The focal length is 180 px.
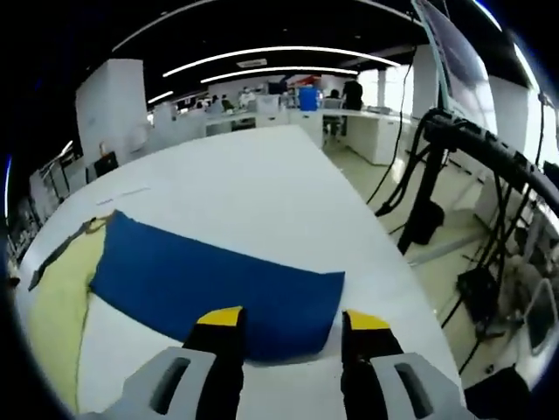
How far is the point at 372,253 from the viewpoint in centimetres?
17.9

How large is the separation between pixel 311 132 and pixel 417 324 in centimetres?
235.0

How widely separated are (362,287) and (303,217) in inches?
4.54

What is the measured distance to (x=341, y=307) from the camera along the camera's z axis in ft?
0.449

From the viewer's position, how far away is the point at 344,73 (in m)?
3.926

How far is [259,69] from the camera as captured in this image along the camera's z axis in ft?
13.018

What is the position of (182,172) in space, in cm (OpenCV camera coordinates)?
(-26.8, -13.2, 40.3)

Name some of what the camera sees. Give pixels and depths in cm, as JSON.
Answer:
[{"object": "blue sleeve", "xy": [210, 284], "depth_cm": 15.7}]

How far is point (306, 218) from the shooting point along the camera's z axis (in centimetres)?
23.1

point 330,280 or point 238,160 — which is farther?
point 238,160

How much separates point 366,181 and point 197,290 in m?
2.253

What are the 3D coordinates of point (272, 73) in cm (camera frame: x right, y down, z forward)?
(-46.9, -445.9, 410.9)

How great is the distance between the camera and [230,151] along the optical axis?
1.595ft

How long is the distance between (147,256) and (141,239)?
4.8 centimetres

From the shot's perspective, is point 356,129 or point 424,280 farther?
point 356,129

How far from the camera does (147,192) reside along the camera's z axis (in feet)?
1.153

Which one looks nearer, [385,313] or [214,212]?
[385,313]

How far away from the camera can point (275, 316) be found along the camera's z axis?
0.134m
